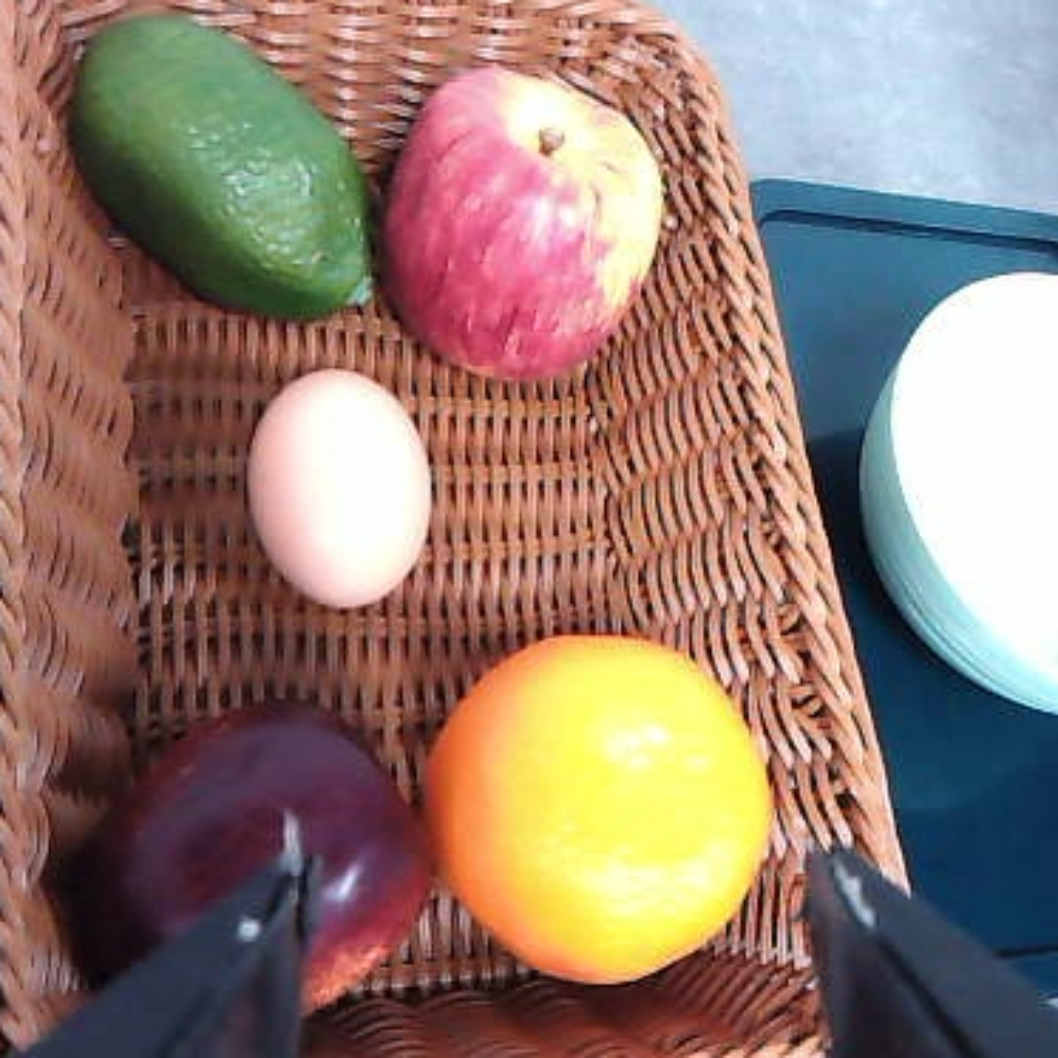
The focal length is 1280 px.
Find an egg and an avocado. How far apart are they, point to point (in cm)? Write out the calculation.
Egg: at (336, 489), depth ≈ 29.9 cm
Avocado: at (219, 163), depth ≈ 30.6 cm
Gap in the image plane ≈ 8.3 cm
Depth gap = 30.6 - 29.9 = 0.7 cm
Straight-line distance = sqrt(gap in the image plane^2 + depth gap^2) = sqrt(8.3^2 + 0.7^2) = 8.3 cm
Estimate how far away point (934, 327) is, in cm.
37.4
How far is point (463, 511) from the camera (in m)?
0.353
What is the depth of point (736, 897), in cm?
28.0
